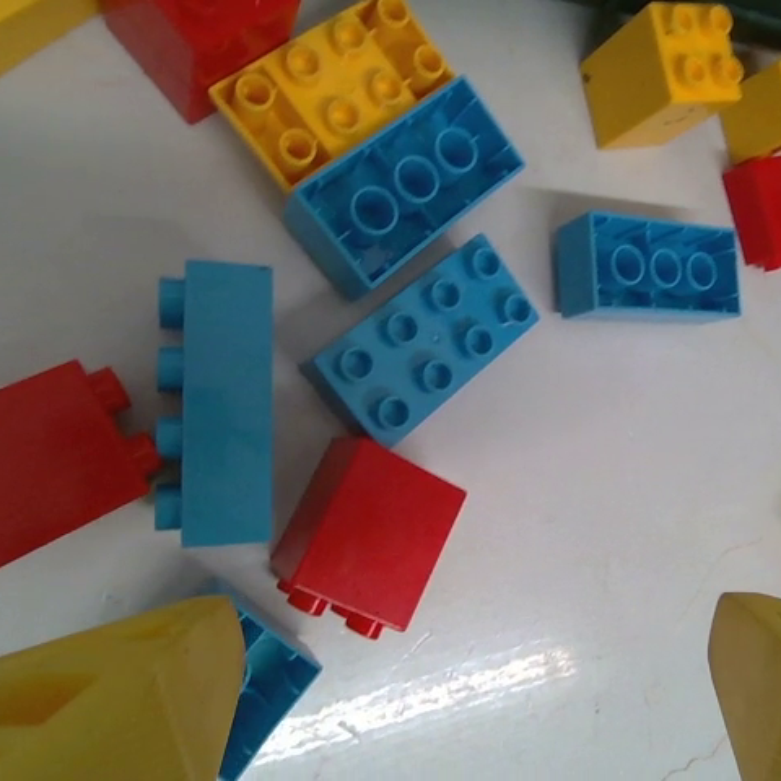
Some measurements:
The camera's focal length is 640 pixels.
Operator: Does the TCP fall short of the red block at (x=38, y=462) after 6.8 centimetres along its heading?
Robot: Nope
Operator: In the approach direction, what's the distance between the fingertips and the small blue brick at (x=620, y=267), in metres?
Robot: 0.141 metres or so.
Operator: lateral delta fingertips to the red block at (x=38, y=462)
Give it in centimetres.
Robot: Looks like 8.6 centimetres to the left.
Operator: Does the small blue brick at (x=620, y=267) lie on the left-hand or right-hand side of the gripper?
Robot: Confirmed: right.
